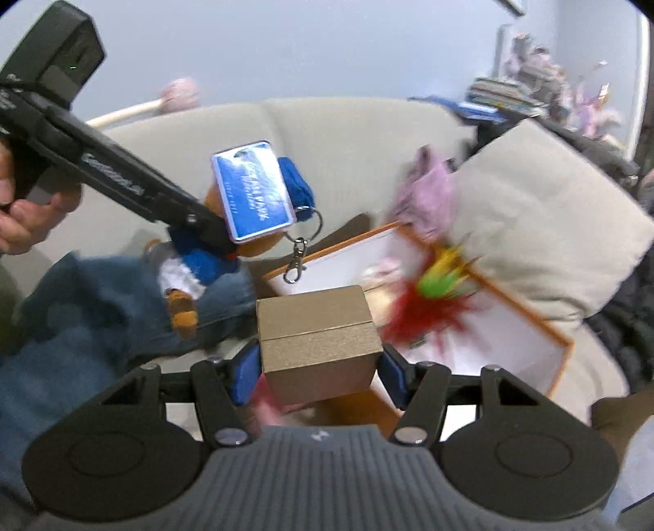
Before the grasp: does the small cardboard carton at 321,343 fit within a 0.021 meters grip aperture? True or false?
False
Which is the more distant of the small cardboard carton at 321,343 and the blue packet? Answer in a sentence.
Ranking the small cardboard carton at 321,343 and the blue packet by depth, the farther comes out as the blue packet.
